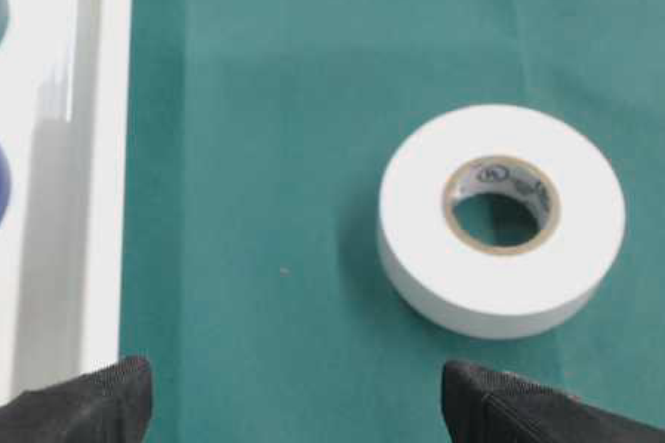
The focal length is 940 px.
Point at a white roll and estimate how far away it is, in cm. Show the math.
Pixel: (482, 289)
Edge pixels: (379, 222), (624, 222)
Size in pixels = 624 − 379 = 245 px
Actual size ≈ 7.5 cm
Distance from the camera = focal length × actual size / size in pixels = 940 × 7.5 / 245 = 28.8 cm
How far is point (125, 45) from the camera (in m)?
0.29
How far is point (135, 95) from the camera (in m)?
0.34
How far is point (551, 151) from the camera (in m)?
0.30
